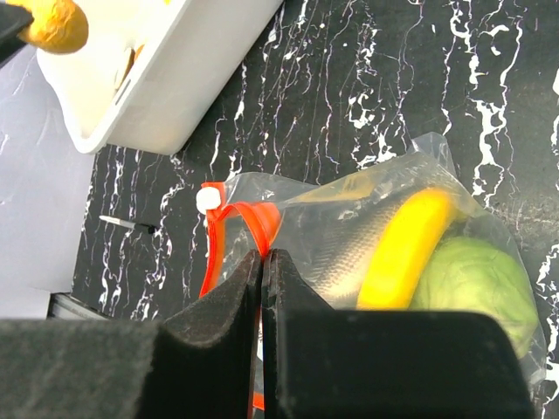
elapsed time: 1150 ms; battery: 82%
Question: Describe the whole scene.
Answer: A clear plastic bag with an orange-red rim lies on a black surface with white veins, with a long yellow item and a round green item inside. A white bin sits at the upper left, where dark fingers hold an orange-yellow round item. A black gripper fills the bottom of the view, and a slim pen-like object lies to the left.

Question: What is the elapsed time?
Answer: The elapsed time is 1150 ms.

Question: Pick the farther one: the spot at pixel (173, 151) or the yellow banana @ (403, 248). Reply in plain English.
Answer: The spot at pixel (173, 151) sits farther back.

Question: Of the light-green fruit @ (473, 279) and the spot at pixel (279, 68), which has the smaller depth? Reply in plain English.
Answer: Looks like the light-green fruit @ (473, 279).

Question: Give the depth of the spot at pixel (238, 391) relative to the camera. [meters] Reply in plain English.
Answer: It's roughly 0.078 m from the lens.

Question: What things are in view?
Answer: I can see a clear plastic bag with an orange-red rim, a long yellow item, a round green item, a white bin, an orange-yellow round item, a pen-like object and black gripper parts.

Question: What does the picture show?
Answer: It shows a black gripper over a clear bag holding a yellow item and a green item on a dark marbled surface.

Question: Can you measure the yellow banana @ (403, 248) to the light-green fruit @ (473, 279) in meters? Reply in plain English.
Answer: Estimated: 0.054 m.

